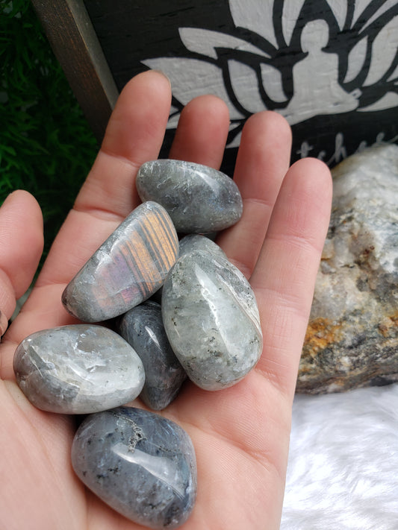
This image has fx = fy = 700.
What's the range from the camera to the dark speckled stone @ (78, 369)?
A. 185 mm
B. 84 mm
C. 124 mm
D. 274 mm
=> A.
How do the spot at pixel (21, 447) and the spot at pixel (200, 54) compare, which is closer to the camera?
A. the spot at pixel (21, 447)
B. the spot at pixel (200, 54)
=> A.
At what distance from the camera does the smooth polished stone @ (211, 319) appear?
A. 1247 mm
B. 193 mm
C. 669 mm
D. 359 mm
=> B.
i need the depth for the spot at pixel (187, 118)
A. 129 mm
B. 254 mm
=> B.
